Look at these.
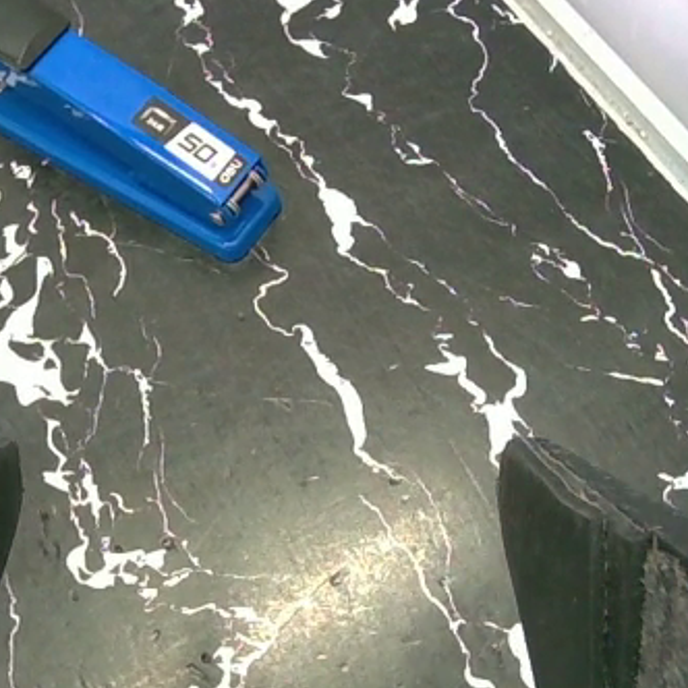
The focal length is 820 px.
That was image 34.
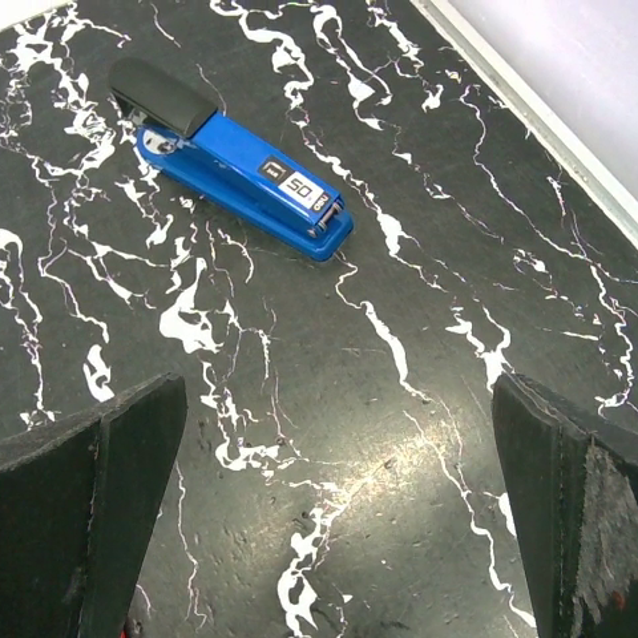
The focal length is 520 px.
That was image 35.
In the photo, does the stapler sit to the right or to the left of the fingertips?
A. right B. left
B.
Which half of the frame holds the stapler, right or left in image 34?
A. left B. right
A.
